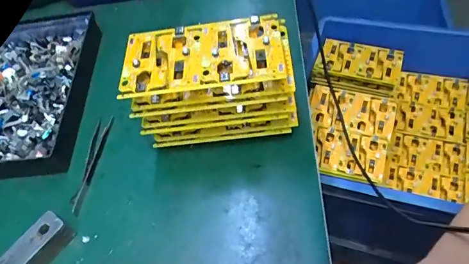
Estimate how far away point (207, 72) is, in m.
0.33
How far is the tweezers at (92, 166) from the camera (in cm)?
40.3
